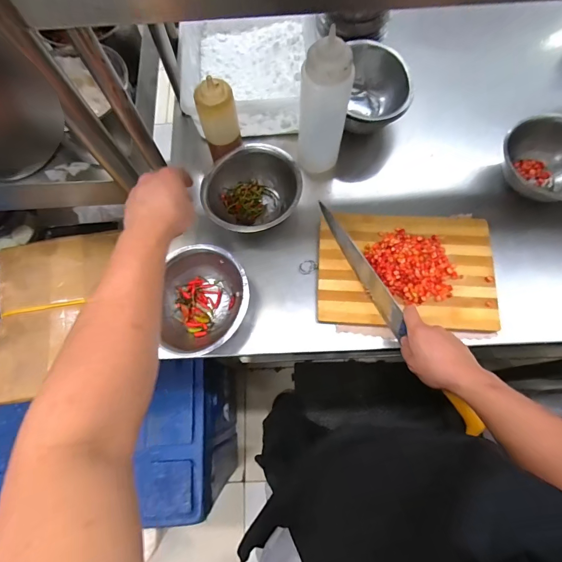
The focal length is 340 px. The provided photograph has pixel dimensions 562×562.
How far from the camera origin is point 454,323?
553 millimetres

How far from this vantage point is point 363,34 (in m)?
0.67

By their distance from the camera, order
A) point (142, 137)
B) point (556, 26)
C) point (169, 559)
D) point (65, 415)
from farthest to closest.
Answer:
point (169, 559), point (556, 26), point (142, 137), point (65, 415)

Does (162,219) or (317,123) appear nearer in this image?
(162,219)

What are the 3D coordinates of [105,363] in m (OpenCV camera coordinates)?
(-0.144, 0.067, 0.279)

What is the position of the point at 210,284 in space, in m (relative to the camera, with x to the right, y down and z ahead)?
(-0.126, 0.006, 0.610)

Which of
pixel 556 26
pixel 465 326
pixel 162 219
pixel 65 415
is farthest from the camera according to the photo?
pixel 556 26

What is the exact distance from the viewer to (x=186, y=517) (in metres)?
0.76

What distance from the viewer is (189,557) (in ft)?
3.67

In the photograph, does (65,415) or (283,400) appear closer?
(65,415)

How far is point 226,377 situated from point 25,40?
3.099 ft

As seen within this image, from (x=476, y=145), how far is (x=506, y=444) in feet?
1.84

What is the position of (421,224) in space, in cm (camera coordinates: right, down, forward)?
(24.7, -10.0, 59.6)

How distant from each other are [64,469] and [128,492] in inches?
2.04

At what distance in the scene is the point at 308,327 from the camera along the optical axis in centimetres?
59.2

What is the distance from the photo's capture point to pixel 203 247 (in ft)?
1.81

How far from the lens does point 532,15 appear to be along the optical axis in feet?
2.59

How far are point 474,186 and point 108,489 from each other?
76.8 cm

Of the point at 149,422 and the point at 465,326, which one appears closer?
the point at 465,326

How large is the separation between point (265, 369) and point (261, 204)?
33.44 inches

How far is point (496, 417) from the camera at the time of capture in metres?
0.38

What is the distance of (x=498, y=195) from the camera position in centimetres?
67.5

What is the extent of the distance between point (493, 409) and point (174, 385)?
0.68m
